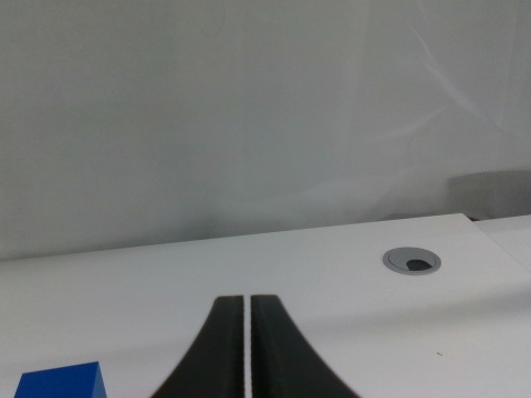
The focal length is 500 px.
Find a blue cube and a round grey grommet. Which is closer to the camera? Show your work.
Blue cube: pixel (40, 380), depth ≈ 32.4 cm
Round grey grommet: pixel (406, 260), depth ≈ 53.7 cm
Comparison: 32.4 < 53.7
Closer: blue cube
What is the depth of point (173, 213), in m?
0.615
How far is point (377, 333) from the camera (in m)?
0.430
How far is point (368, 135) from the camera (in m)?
0.619
